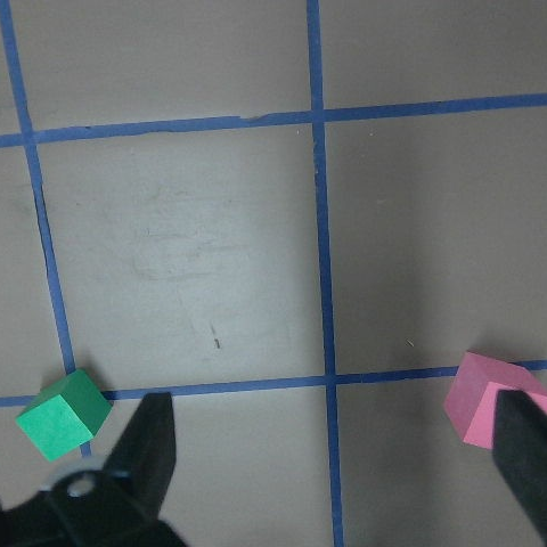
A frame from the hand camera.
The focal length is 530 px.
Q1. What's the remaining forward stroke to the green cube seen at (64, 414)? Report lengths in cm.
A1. 25.9 centimeters

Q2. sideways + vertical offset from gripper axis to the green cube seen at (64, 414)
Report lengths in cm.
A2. Left 21.0 centimeters / down 13.7 centimeters

